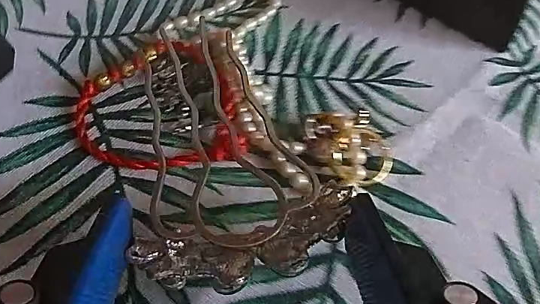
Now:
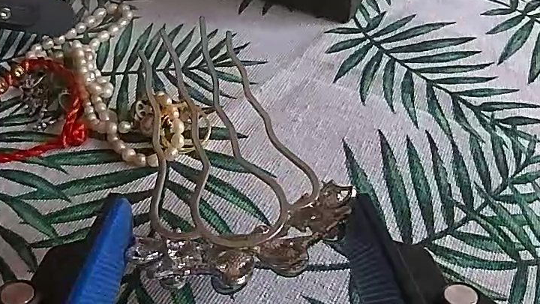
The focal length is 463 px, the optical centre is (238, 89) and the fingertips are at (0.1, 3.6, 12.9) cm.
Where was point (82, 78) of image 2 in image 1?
[232, 75]
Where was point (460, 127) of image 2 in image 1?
out of view
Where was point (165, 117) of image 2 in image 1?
[341, 140]
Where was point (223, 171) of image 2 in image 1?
[401, 211]
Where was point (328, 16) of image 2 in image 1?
[487, 42]
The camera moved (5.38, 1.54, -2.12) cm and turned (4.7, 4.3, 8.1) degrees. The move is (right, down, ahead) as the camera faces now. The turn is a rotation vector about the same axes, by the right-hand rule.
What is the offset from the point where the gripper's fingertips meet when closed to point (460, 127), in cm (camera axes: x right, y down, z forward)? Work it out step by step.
In image 1: out of view, so can't triangulate
Depth ≈ 17.0 cm
Right of the camera ≈ 8.9 cm
Down from the camera ≈ 1.5 cm
From the fingertips = (right, down, depth) − fingertips = (8.9, 1.5, 17.0) − (0.1, 3.6, 12.9) = (8.8, -2.1, 4.1) cm
If I closed now, would that point be between the fingertips? no
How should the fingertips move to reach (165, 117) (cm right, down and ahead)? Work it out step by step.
In image 1: (341, 140)
Lens distortion: small
Corrected for the turn = (341, 140) rotated by (-4.7, -4.3, -8.1) degrees = (315, 165)
Parallax in x = 315 − 165 = 150 px
Pixels from centre = 315 − 238 = 77 px
Depth = (focal length × move right − pixels from centre × move ahead) / parallax = (463 × 5.38 − 77 × (-2.12)) / 150 = (2490.94 − (-163.24)) / 150 = 2654.18 / 150 = 17.7 cm
Right of the camera = (x − centre x) × depth / focal length = (165 − 238) × 17.7 / 463 = -2.8 cm
Down from the camera = (y − centre y) × depth / focal length = (117 − 89) × 17.7 / 463 = 1.1 cm
From the fingertips = (right, down, depth) − fingertips = (-2.8, 1.1, 17.7) − (0.1, 3.6, 12.9) = (-2.9, -2.5, 4.8) cm
If I closed now, would that point be between the fingertips? no
